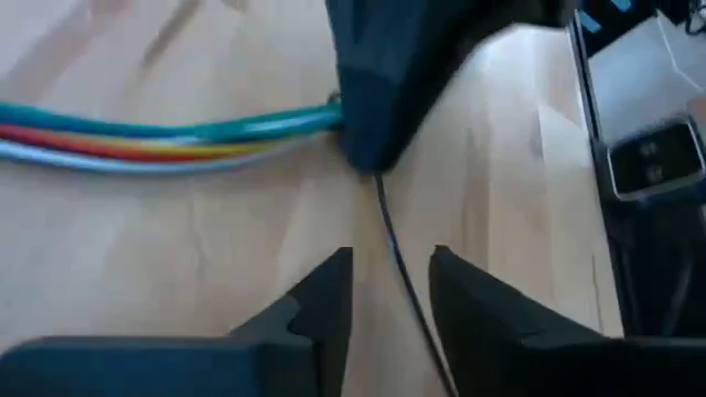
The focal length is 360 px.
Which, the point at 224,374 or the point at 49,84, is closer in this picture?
the point at 224,374

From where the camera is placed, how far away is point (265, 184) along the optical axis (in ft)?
0.407

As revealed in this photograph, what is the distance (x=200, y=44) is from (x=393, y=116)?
7.7cm

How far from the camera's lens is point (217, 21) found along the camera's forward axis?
140mm

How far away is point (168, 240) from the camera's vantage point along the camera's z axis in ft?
0.334

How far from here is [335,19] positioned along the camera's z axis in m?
0.121

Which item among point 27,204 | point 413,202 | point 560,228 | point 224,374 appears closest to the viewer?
point 224,374

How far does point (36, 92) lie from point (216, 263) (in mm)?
69

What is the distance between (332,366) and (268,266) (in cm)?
5.1

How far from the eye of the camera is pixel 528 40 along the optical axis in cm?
26.8

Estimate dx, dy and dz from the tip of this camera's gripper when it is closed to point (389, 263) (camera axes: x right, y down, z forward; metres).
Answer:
(0.003, 0.005, 0.032)

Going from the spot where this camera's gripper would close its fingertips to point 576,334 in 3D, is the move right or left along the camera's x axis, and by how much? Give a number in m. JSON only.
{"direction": "right", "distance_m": 0.026}

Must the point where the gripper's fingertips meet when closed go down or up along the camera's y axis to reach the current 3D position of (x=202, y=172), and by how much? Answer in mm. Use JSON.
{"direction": "up", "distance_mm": 28}

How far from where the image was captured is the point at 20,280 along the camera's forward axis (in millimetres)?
82

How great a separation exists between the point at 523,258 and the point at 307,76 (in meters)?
0.138

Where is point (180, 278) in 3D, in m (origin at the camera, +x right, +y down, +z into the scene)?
(-0.049, 0.022, 0.100)

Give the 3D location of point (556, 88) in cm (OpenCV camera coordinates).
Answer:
(14.6, -8.2, 25.8)

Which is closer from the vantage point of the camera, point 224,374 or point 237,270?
point 224,374

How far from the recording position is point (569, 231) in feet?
0.664

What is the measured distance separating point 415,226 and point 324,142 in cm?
5.3

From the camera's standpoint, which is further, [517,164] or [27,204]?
[517,164]

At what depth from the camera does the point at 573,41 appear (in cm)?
31.1

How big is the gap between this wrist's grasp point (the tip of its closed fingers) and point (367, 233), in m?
0.033

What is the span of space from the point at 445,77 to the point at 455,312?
0.275 feet

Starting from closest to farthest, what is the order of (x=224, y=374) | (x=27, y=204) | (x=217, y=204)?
(x=224, y=374) → (x=27, y=204) → (x=217, y=204)

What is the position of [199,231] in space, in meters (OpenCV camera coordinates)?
(-0.047, 0.009, 0.107)

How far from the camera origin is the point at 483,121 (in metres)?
0.206
